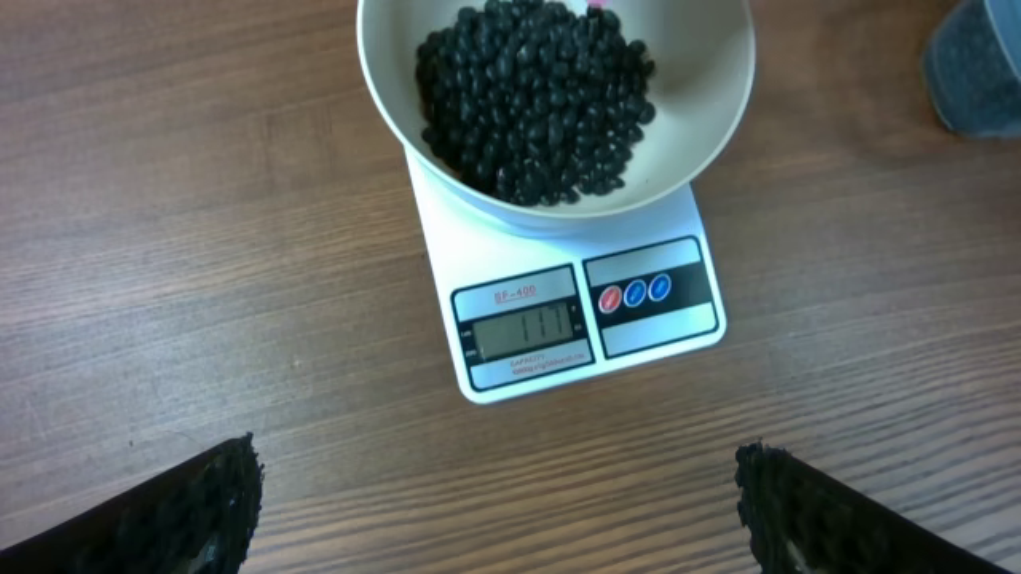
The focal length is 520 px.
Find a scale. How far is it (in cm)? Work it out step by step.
Location: (568, 308)
Edge pixels: (436, 281), (700, 220)
Apparent span = √((700 − 436)² + (281 − 220)²) = 271 px
True span ≈ 15.0 cm
Distance from the camera = focal length × true span / apparent span = 520 × 15.0 / 271 = 28.8 cm
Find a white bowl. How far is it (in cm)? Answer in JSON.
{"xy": [696, 32], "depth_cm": 25.2}
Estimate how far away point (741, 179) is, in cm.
32.1
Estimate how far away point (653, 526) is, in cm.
28.2
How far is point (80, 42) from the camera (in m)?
0.307
